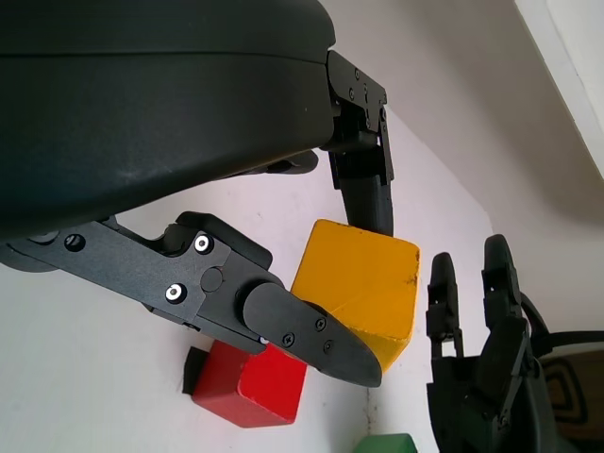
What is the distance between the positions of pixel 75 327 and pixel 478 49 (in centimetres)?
54.3

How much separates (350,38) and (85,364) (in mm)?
491

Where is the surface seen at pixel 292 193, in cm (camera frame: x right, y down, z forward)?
(-0.9, -2.9, 36.6)

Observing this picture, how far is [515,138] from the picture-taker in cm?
59.5

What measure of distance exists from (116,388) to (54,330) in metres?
0.044

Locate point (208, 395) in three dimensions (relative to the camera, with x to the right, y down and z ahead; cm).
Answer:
(-5.4, 10.0, 21.3)

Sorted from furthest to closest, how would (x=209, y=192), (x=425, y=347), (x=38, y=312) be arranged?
1. (x=425, y=347)
2. (x=209, y=192)
3. (x=38, y=312)

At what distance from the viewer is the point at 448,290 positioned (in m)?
0.312

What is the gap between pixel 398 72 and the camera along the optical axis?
1.803ft

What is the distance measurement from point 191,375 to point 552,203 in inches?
28.73

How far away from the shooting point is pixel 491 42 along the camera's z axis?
0.478 m

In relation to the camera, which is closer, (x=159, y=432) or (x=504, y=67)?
(x=159, y=432)

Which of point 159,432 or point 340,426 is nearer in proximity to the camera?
point 159,432

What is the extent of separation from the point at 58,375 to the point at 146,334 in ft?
0.156

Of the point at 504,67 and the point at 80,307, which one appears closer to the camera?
the point at 80,307

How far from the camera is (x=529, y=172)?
0.649m

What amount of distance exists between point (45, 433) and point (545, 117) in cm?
67.2

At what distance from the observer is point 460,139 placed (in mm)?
623

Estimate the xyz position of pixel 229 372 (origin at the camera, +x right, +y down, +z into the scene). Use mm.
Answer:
(-40, 85, 209)

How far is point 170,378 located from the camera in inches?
8.58

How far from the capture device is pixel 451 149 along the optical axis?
2.127 feet

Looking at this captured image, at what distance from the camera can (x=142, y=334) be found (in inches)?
8.53

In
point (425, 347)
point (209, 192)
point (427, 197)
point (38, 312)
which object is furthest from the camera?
point (427, 197)
